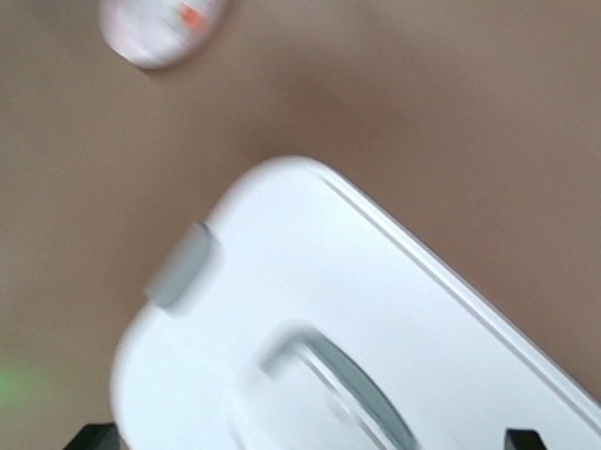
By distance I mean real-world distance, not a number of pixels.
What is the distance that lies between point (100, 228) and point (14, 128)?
258mm

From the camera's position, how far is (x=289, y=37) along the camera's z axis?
2.196 ft

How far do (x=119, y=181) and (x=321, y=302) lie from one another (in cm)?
45.2

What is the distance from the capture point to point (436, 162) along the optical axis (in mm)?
542

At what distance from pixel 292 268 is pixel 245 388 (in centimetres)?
8.0

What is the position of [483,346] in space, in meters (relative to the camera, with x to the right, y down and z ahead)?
(0.094, 0.062, 0.330)

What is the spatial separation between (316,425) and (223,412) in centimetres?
7.3

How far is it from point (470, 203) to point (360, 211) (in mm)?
155

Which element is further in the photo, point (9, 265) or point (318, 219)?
point (9, 265)

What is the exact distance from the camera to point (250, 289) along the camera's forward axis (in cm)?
43.1

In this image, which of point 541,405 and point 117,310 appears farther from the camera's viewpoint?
point 117,310

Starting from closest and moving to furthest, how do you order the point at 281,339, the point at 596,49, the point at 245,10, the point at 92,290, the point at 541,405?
1. the point at 541,405
2. the point at 281,339
3. the point at 596,49
4. the point at 245,10
5. the point at 92,290

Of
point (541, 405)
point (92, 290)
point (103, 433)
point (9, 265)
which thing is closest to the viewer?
point (103, 433)

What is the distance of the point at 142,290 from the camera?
71.8 cm

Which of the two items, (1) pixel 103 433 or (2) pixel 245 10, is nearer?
(1) pixel 103 433

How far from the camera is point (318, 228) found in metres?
0.411

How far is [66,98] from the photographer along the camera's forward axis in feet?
2.861

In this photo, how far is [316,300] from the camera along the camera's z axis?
1.309ft

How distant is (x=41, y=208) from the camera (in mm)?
855

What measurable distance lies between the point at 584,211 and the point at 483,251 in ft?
0.270

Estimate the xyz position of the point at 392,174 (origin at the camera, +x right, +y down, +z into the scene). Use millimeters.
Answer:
(81, -44, 565)

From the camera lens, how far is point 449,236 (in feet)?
1.710

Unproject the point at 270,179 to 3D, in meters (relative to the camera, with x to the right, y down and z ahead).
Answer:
(-0.019, -0.031, 0.444)
